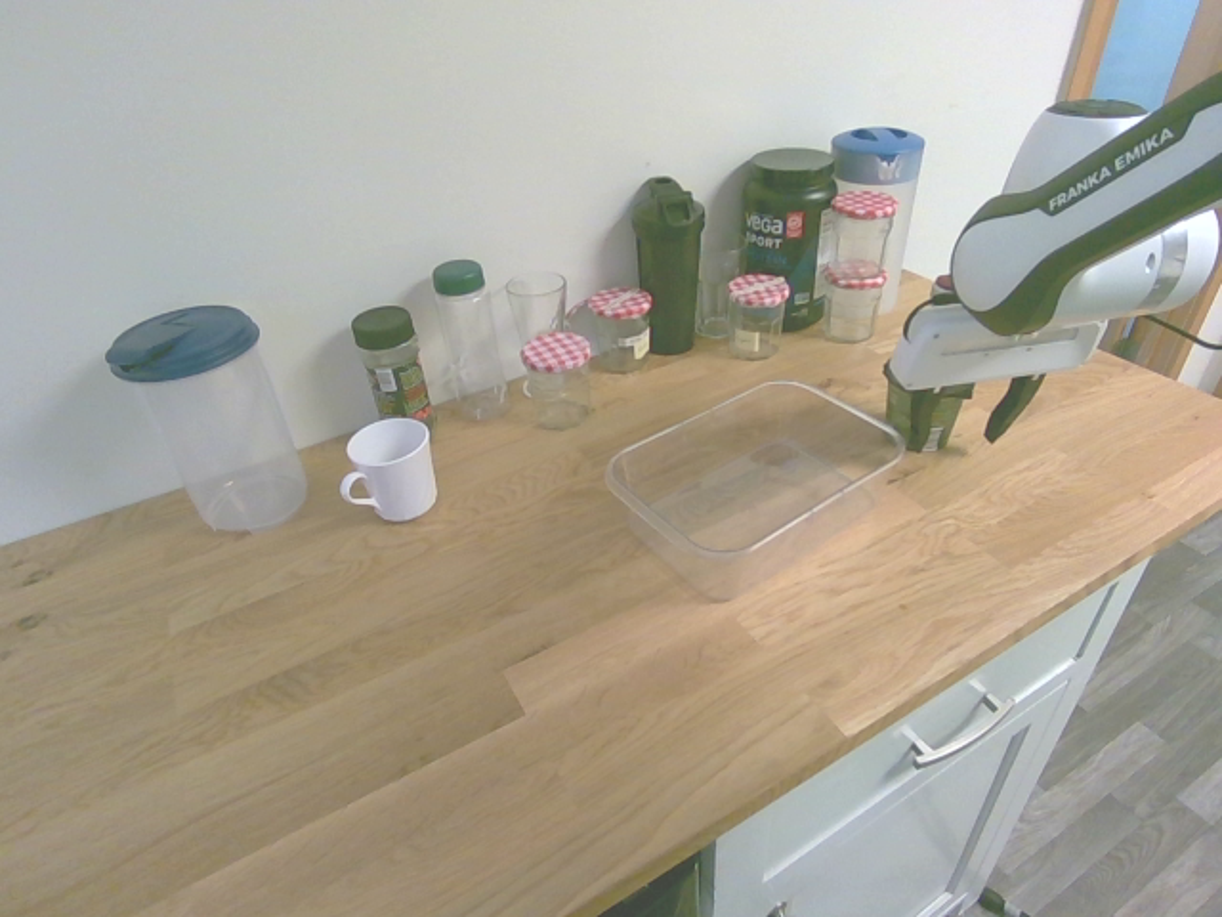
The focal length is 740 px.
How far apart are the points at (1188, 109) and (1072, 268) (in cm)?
10.4
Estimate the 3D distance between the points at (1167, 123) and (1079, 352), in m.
0.36
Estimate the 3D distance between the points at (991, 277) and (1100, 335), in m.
0.27
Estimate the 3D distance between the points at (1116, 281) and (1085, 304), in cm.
2.3
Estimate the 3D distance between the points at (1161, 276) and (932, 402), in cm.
24.5
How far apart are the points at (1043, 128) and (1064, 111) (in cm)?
1.7
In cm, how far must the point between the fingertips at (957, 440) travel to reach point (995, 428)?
4.1
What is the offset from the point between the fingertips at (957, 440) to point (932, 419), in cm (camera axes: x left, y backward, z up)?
4.7, 4.6, 2.0
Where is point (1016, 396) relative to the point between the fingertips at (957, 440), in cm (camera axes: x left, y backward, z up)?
-3.9, 4.5, 4.4
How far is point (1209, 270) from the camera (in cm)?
52.0
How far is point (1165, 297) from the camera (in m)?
0.53
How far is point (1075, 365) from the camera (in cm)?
73.2
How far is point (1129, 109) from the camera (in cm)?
54.7
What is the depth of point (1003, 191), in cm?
62.0
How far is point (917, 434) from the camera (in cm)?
78.8
